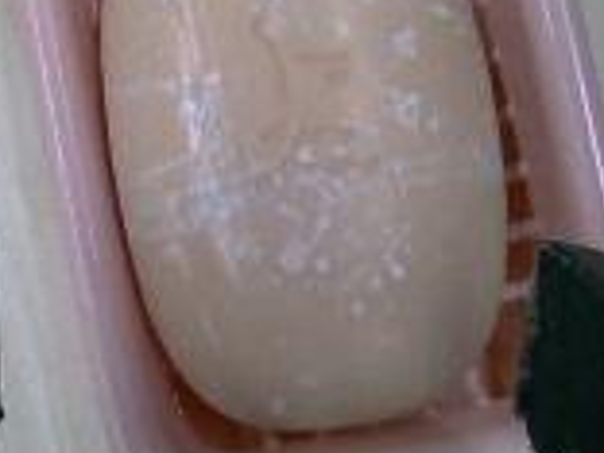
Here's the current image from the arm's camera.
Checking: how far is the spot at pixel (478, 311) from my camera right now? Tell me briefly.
Close to 0.127 meters.
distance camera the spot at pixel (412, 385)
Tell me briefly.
0.126 meters from the camera.
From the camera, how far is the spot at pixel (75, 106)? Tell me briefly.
Looks like 0.130 meters.
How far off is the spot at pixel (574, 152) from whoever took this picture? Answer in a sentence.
The spot at pixel (574, 152) sits about 0.138 meters away.
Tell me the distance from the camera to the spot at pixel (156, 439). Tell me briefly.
Approximately 0.128 meters.
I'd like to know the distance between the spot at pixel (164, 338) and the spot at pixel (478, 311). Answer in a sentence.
I get 0.047 meters.
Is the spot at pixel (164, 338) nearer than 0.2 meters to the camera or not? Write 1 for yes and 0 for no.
1
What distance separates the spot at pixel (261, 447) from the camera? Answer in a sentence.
The depth is 0.133 meters.
